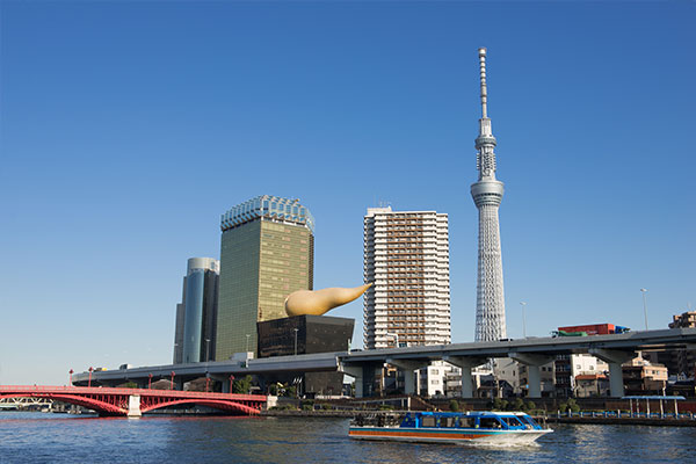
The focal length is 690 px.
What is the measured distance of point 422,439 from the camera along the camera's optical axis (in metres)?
64.1

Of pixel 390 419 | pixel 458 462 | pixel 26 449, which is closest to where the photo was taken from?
pixel 458 462

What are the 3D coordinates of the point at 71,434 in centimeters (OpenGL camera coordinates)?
(-3129, -2290, -7750)

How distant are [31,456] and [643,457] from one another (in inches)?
1856

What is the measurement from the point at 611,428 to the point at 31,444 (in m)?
59.9

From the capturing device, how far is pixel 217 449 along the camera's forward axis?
59312mm

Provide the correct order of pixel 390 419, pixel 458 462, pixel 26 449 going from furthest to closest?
pixel 390 419
pixel 26 449
pixel 458 462

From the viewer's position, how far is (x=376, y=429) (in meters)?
67.1

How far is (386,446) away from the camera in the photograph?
2440 inches

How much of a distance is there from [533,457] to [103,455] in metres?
34.0

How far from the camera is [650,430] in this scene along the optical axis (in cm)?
7081

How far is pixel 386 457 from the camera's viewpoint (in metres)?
52.8

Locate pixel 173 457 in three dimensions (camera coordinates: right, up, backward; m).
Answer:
(-13.77, -17.79, -54.03)

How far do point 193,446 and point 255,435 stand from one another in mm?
10950

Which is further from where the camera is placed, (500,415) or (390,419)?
(390,419)

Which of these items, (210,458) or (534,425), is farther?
(534,425)

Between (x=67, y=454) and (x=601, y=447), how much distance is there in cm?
4407

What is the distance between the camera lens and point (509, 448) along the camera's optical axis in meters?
59.4

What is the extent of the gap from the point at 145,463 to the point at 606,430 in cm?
4750

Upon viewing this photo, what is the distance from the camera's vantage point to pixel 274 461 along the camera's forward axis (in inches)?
1982

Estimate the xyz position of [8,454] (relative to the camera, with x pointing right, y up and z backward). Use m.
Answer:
(-28.33, -18.55, -57.22)

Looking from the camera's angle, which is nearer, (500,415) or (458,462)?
(458,462)

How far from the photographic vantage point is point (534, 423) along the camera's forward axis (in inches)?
2469
